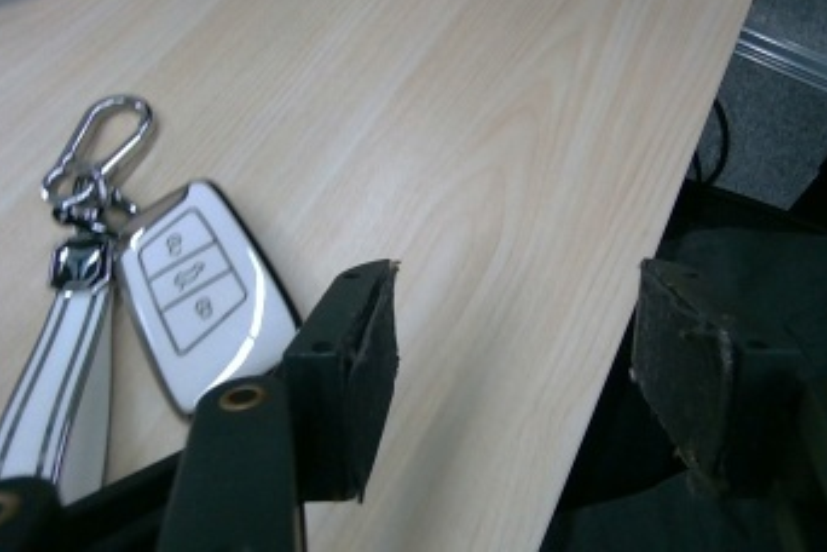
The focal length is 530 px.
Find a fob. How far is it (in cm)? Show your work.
Position in the image: (211, 308)
Opposite edges: (137, 326), (262, 258)
Span in the image = √((262 − 137)² + (326 − 258)²) = 142 px
Real span ≈ 3.7 cm
Depth = focal length × real span ÷ span in the image = 530 × 3.7 ÷ 142 = 13.8 cm
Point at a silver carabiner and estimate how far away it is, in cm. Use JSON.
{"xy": [93, 194], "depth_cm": 16.0}
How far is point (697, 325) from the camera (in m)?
0.080
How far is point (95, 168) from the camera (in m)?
0.164
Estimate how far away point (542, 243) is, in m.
0.181
